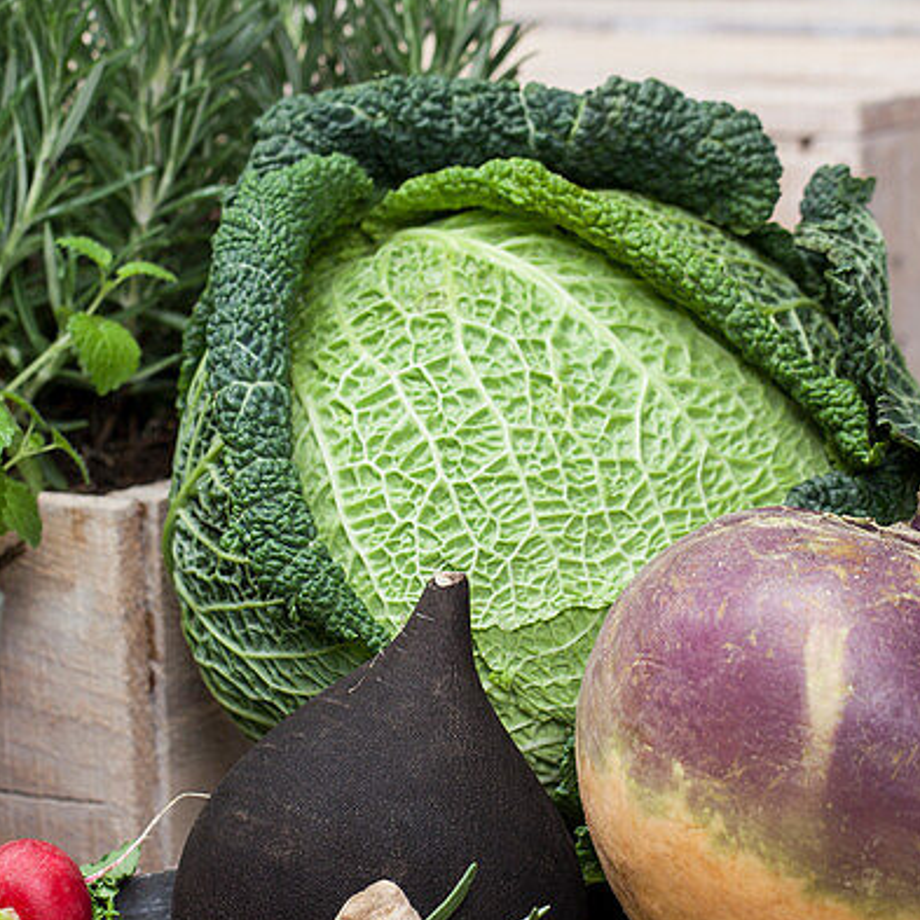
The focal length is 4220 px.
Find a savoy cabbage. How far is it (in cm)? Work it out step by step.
Position in the image: (518, 380)
Edges: (179, 488), (881, 263)
Span in the image = sqrt((881 - 179)^2 + (488 - 263)^2) = 737 px
Actual span ≈ 18.1 cm
Distance = focal length * actual span / span in the image = 4220 * 18.1 / 737 = 103.6 cm
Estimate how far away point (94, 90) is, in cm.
108.5
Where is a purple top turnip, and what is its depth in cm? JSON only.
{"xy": [876, 747], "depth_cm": 87.9}
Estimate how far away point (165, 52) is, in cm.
109.5
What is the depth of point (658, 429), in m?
1.029
